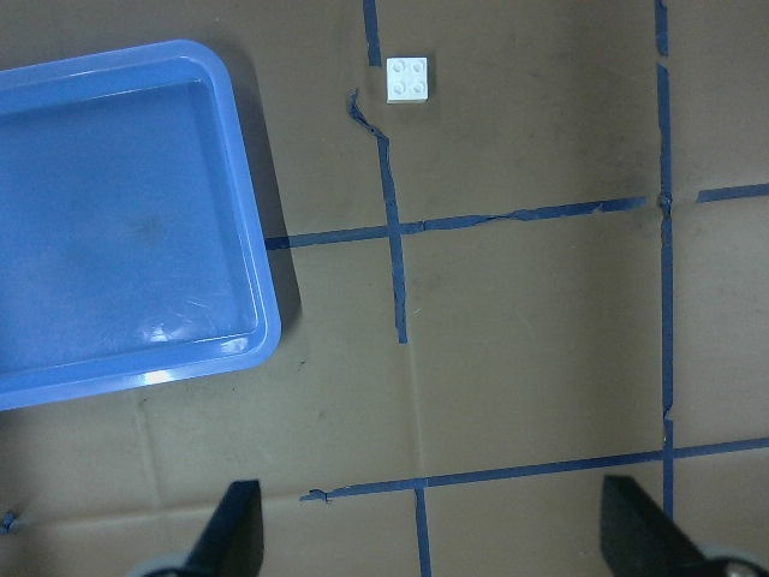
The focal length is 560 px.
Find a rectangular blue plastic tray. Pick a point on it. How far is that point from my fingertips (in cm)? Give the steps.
Where the fingertips would meet: at (428, 489), depth ≈ 16.0 cm
Rectangular blue plastic tray: at (137, 283), depth ≈ 48.4 cm
Forward = object depth − fingertip depth = 48.4 − 16.0 = 32.4 cm
Right of the fingertips ≈ -22.8 cm
Down from the fingertips ≈ -6.2 cm
Distance = √(forward² + right² + down²) = √(32.4² + (-22.8)² + (-6.2)²) = 40.1 cm
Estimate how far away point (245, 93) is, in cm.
45.8
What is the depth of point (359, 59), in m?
0.46
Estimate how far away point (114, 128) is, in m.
0.46
